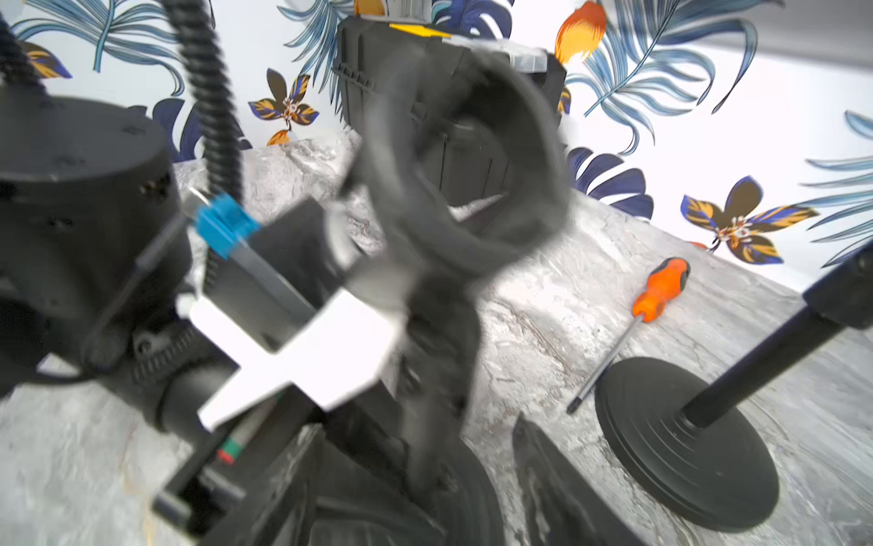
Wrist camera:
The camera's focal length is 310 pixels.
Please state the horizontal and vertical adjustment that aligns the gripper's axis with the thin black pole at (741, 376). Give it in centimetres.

Right by 19.7 centimetres, down by 5.3 centimetres

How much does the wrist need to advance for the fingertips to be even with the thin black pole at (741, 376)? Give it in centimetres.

8.1 centimetres

